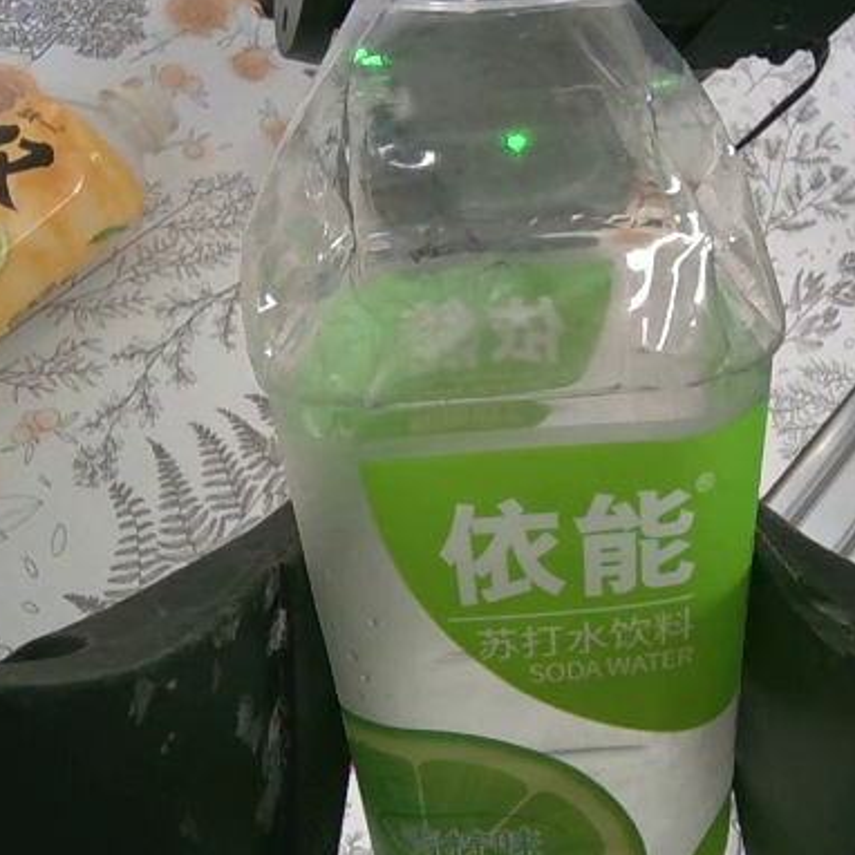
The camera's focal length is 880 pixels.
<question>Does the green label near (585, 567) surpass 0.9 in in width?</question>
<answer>Yes</answer>
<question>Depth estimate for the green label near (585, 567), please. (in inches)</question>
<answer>In this image, the depth of the green label near (585, 567) is roughly 3.6 in.</answer>
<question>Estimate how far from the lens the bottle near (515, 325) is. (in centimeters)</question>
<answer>Seen from the camera, the bottle near (515, 325) lies at a depth of 8.3 cm.</answer>
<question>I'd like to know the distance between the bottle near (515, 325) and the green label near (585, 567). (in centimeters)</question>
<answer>The bottle near (515, 325) and the green label near (585, 567) sit about 2.7 cm from each other.</answer>
